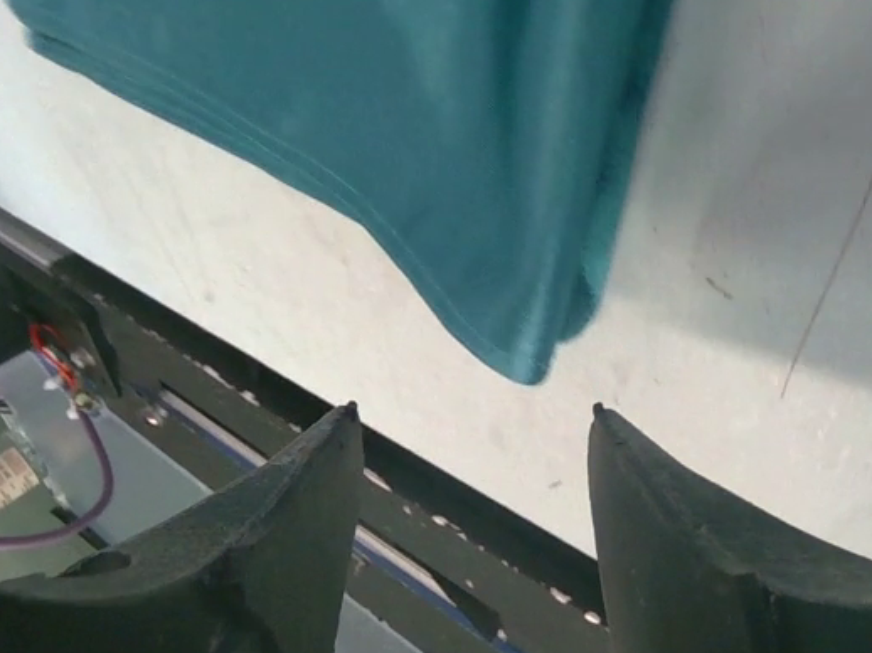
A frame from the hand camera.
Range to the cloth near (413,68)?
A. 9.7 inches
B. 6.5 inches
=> B.
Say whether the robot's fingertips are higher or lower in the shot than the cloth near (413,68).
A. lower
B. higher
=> A.
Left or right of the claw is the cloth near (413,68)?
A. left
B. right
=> A.
